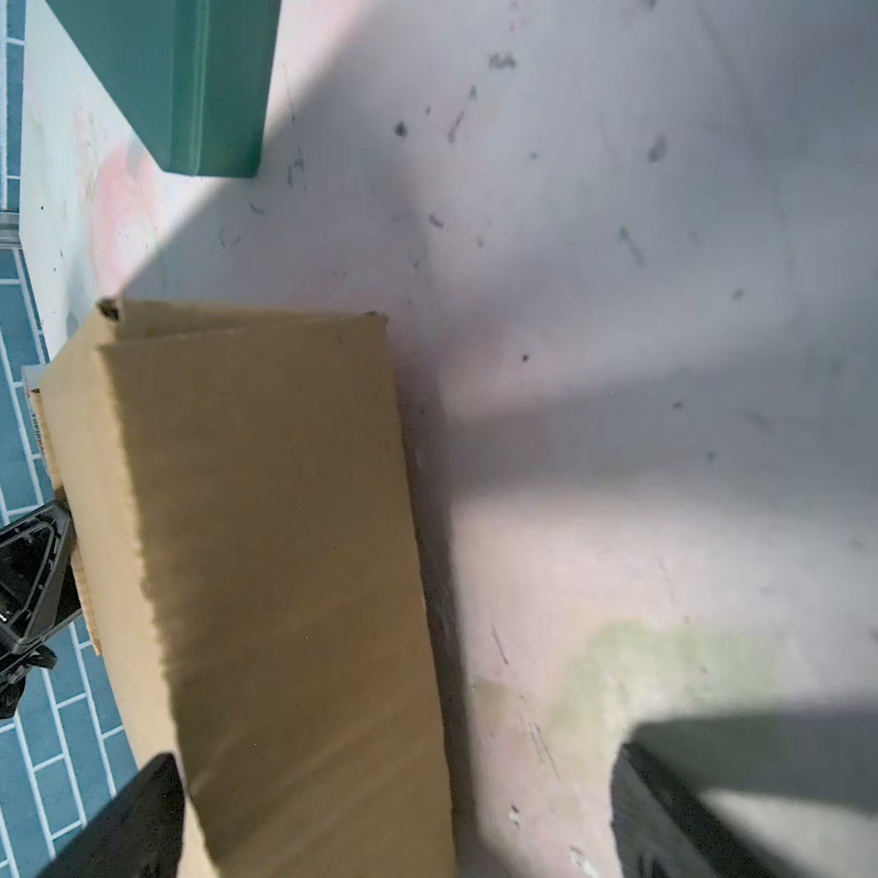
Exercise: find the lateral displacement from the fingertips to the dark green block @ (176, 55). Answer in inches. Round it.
2 in to the left.
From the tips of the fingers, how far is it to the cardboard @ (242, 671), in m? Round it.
approx 0.03 m
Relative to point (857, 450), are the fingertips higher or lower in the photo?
In the photo, the fingertips appear lower than point (857, 450).
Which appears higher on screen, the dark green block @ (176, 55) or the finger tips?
The dark green block @ (176, 55) is higher in the 2D image.
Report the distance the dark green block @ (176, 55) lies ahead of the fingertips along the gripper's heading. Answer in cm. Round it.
Looks like 10 cm.
